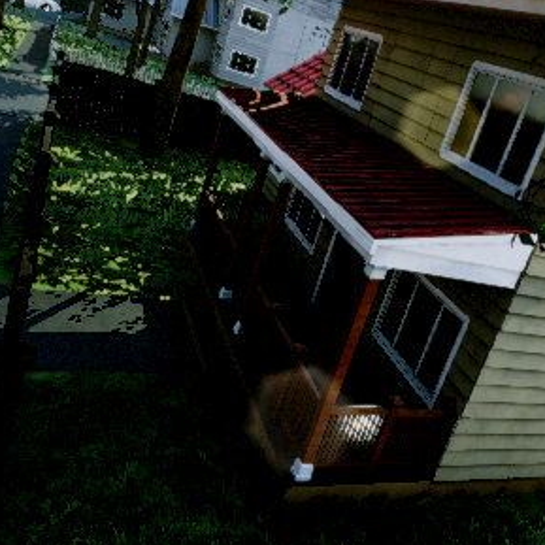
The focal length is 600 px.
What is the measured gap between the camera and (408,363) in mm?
8562

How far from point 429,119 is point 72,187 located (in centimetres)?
927

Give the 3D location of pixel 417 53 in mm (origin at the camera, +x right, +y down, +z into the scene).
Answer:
(2365, -3543, 9387)

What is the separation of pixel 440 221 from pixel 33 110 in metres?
18.8

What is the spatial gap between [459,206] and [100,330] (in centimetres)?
576

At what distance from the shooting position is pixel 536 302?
6.79 metres

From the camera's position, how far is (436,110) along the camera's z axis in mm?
8635

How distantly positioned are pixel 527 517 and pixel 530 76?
5856 mm

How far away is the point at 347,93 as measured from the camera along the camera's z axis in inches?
463

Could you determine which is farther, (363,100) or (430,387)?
(363,100)

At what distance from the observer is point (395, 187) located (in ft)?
24.2

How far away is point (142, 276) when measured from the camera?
466 inches

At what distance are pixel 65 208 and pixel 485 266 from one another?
1011 centimetres

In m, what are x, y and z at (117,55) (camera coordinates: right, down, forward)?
(-9.24, -13.54, 39.43)

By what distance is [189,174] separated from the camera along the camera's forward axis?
19.6 meters

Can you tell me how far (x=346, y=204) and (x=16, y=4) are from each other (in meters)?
48.7

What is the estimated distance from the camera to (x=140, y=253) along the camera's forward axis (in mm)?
12765

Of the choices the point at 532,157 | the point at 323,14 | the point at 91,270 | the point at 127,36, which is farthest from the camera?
the point at 127,36

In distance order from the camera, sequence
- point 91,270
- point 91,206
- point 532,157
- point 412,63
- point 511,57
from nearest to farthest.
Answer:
point 532,157, point 511,57, point 412,63, point 91,270, point 91,206

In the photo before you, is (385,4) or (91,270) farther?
(91,270)

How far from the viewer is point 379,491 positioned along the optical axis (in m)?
7.45

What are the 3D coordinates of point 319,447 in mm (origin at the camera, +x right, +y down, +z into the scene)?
(590, 2031, 7095)

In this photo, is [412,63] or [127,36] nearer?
[412,63]
